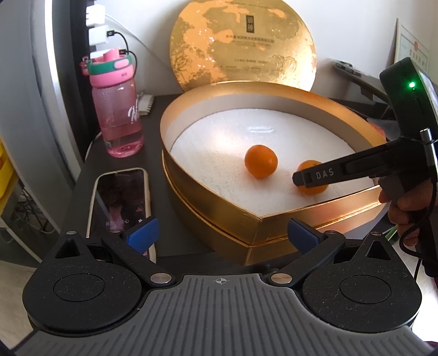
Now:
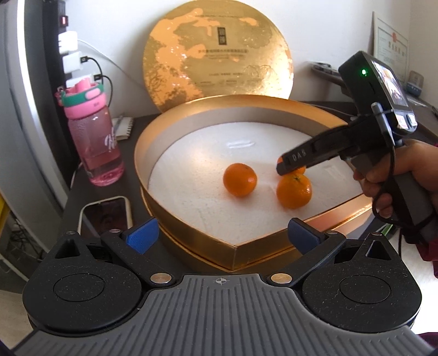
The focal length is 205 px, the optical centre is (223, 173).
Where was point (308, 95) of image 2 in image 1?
[328, 91]
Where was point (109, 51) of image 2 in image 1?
[135, 28]
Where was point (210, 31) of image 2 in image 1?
[239, 18]
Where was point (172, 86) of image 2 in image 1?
[197, 67]
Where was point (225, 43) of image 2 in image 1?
[253, 31]
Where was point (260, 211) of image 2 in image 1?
[278, 194]
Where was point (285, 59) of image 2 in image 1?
[310, 53]
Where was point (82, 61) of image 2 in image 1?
[108, 34]
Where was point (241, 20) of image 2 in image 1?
[270, 11]
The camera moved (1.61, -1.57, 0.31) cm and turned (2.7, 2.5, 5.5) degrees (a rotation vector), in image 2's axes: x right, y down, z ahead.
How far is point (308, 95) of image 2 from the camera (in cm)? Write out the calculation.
Match in image 1: (328, 91)
Lens distortion: too large to triangulate
Depth ≈ 65.8 cm
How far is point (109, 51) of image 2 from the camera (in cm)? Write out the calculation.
Match in image 1: (135, 28)
Lens distortion: too large to triangulate
Depth ≈ 38.9 cm
